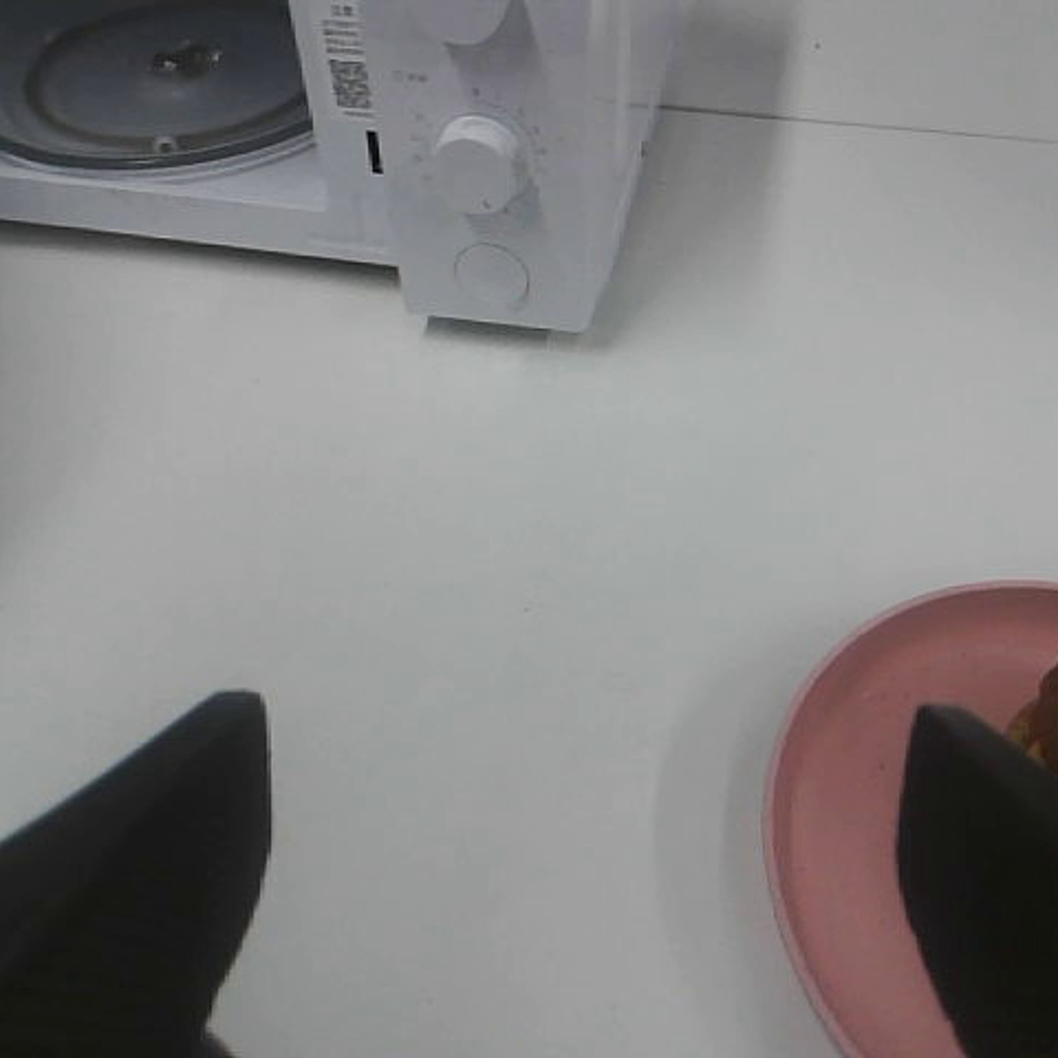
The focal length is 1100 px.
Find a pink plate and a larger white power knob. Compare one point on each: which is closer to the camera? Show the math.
Pink plate: pixel (975, 644), depth ~ 40.1 cm
Larger white power knob: pixel (479, 155), depth ~ 44.8 cm
Compare the depths: 40.1 < 44.8
Closer to the camera: pink plate
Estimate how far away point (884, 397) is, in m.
0.509
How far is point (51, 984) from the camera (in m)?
0.071
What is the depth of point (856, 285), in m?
0.565
